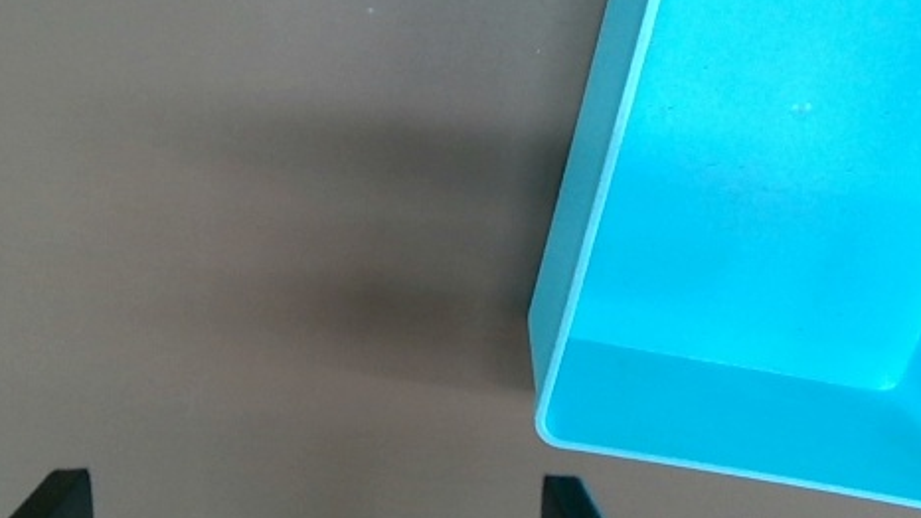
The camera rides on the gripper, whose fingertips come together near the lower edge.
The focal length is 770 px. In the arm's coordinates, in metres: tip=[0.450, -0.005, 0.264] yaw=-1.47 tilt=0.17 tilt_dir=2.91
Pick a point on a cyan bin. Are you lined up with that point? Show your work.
Cyan bin: at (805, 117)
Going straight down, the gripper lands at: (376, 189)
Gap right in the picture ≈ 0.225 m
Gap up in the picture ≈ 0.040 m
Picture right, in the arm's axes = (cos(yaw), sin(yaw)) = (cos(-1.47), sin(-1.47)) = (0.101, -0.995)
Picture up, in the arm's axes = (-sin(yaw), cos(yaw)) = (0.995, 0.101)
Move = gap right × picture right + gap up × picture up = 0.225 × (0.101, -0.995) + 0.040 × (0.995, 0.101) = (0.063, -0.220) m
Target = tip + move = (0.450, -0.005) + (0.063, -0.220) = (0.513, -0.225) m
Distance to move = √(0.063² + (-0.220)²) = 0.229 m
Lined up (within 0.02 m)? 0.229 ≥ 0.02, so no
